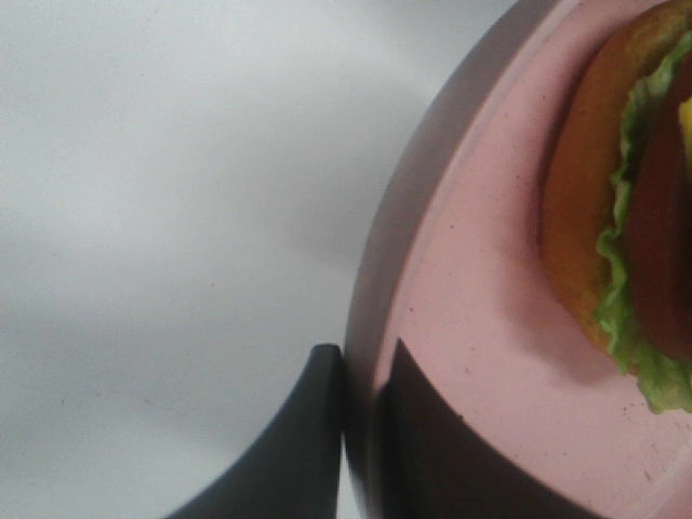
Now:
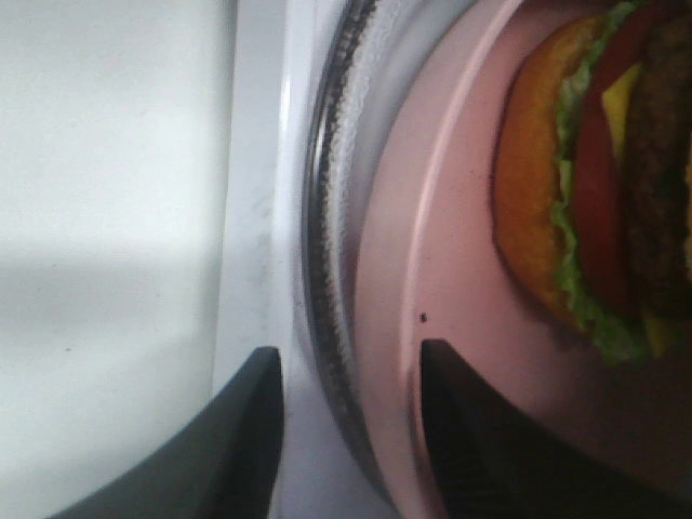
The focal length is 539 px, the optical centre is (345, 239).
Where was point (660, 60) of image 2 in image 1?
out of view
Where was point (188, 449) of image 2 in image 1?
on the gripper
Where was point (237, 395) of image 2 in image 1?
on the gripper
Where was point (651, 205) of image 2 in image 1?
out of view
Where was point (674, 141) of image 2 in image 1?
out of view
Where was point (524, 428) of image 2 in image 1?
on the gripper
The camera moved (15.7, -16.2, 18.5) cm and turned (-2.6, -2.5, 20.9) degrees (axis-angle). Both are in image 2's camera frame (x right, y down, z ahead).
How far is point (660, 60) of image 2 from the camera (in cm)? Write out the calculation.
Match in image 1: out of view, so can't triangulate
Estimated depth ≈ 13.5 cm
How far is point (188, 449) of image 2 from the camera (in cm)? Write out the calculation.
Match in image 1: it moves with the camera, so can't triangulate
Estimated depth ≈ 7.5 cm
